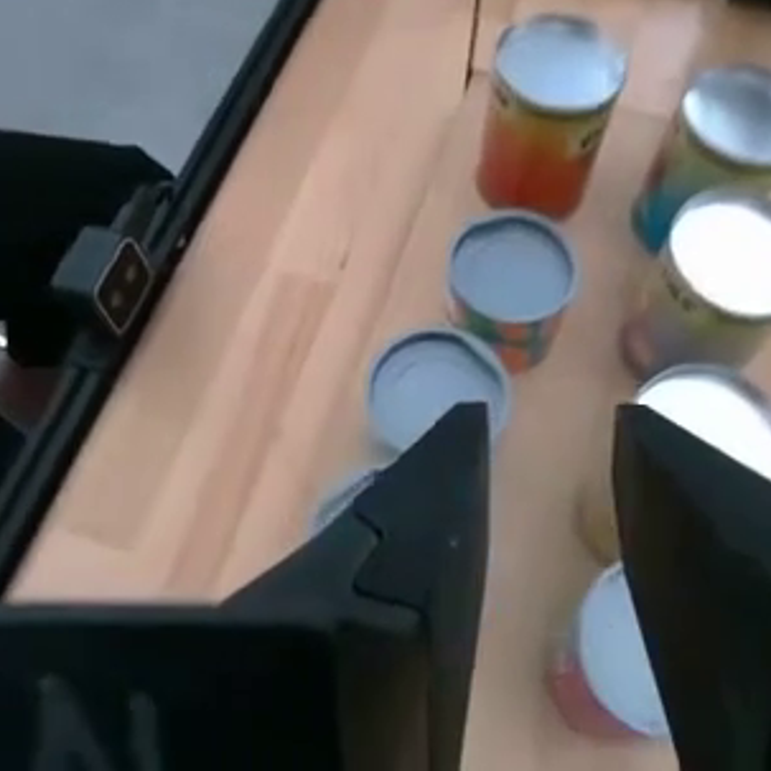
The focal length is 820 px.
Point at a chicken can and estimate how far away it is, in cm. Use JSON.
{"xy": [558, 62], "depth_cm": 41.4}
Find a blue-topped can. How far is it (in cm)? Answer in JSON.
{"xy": [744, 120], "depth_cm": 40.6}
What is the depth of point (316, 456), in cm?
44.9
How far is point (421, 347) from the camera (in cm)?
37.9
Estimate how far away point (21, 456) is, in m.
0.43
